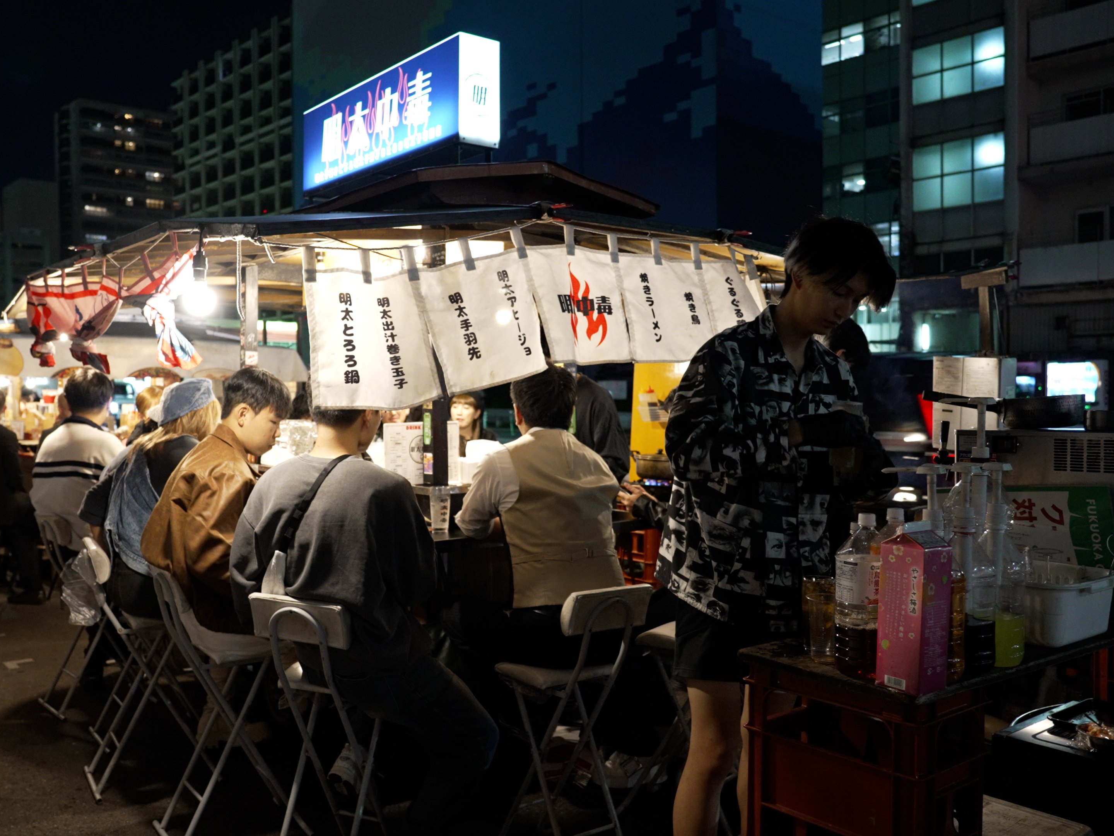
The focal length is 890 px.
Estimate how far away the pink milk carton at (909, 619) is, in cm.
196.9
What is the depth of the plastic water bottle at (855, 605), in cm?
212.9
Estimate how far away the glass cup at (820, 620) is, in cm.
228.1
